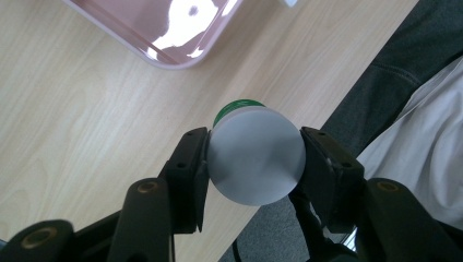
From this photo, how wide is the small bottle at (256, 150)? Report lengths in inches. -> Roughly 1.6 inches.
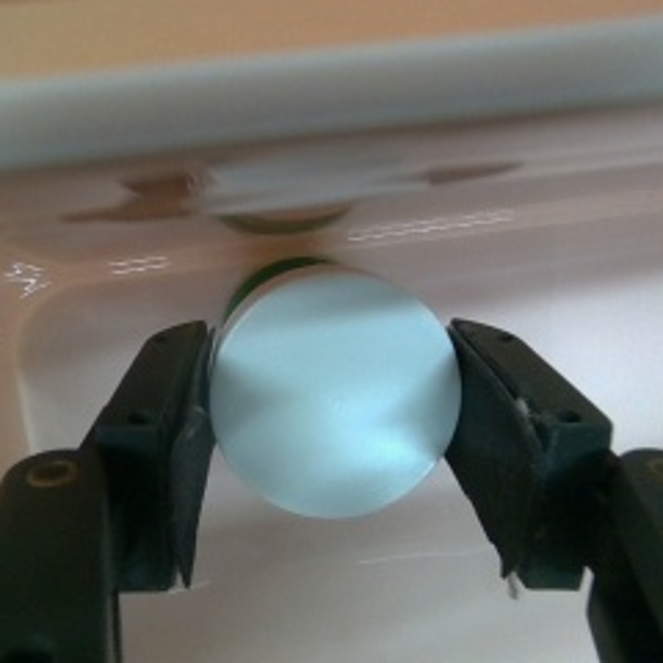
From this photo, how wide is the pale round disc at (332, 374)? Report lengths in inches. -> Roughly 1.5 inches.
